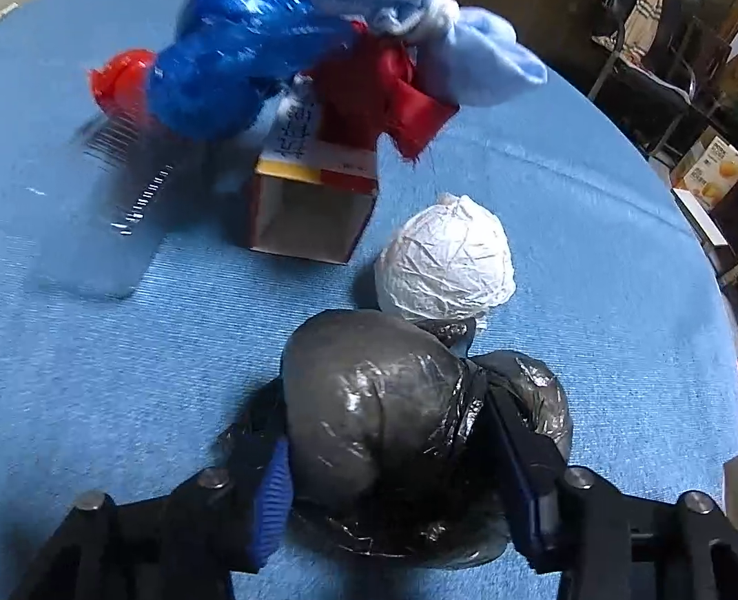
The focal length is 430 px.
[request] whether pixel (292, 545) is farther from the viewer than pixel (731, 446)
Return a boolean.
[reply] false
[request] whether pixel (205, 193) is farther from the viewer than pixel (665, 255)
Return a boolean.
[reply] false
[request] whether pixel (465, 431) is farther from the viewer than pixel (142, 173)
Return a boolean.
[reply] false
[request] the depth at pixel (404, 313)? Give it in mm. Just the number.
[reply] 166
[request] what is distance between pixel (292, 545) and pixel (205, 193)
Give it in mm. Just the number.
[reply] 167
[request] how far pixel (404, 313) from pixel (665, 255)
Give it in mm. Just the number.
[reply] 262
